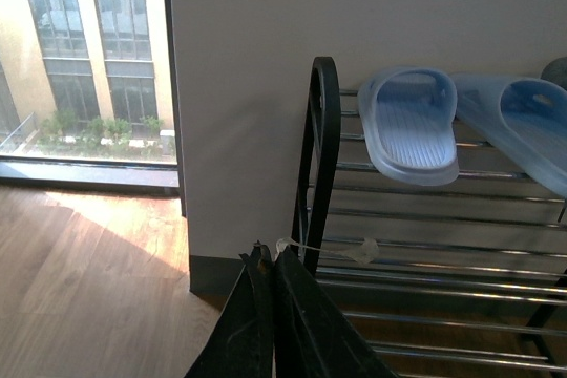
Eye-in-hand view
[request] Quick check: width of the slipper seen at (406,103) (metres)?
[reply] About 0.09 m.
